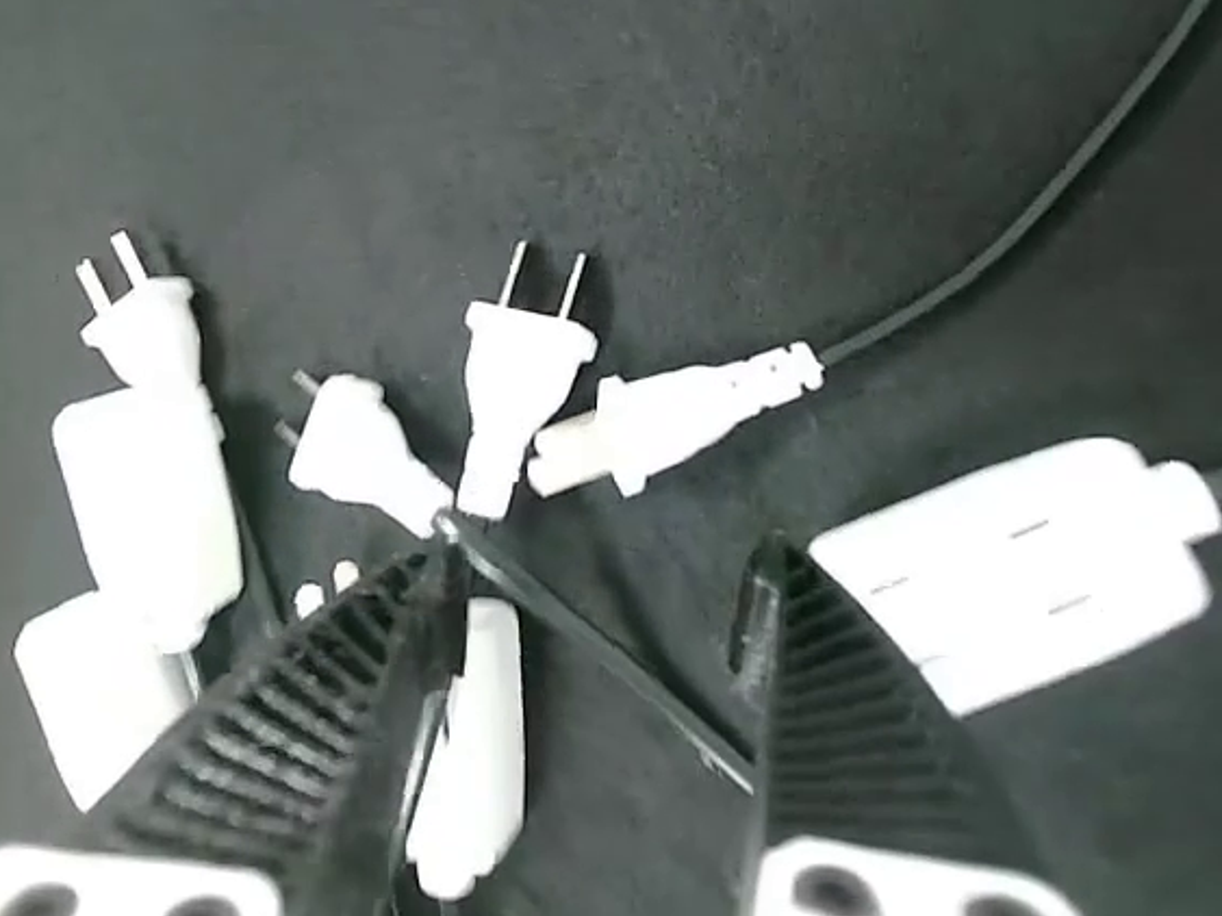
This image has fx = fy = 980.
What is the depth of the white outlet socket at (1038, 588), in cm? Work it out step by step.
Physical size ≈ 3.1 cm
Edge pixels: (990, 468), (1072, 671)
Size in the image = sqrt((1072 - 990)^2 + (671 - 468)^2) = 219 px
Distance = focal length * physical size / size in the image = 980 * 3.1 / 219 = 13.9 cm
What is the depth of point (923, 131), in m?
0.157
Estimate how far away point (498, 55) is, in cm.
18.5
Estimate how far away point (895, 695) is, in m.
0.098
